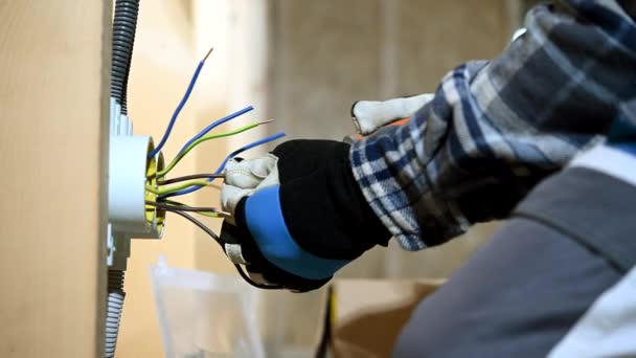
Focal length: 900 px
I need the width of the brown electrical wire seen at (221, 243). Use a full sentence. The brown electrical wire seen at (221, 243) has a width of 3 mm.
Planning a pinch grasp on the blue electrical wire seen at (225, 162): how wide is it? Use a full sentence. The width of the blue electrical wire seen at (225, 162) is 3 mm.
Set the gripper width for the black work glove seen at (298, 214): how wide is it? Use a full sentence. A gripper closing on the black work glove seen at (298, 214) needs an opening of about 115 mm.
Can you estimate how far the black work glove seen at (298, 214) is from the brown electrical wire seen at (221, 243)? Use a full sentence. The actual distance between the brown electrical wire seen at (221, 243) and the black work glove seen at (298, 214) is close to 93 mm.
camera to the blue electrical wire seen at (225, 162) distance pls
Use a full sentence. The distance from the camera to the blue electrical wire seen at (225, 162) is 735 mm.
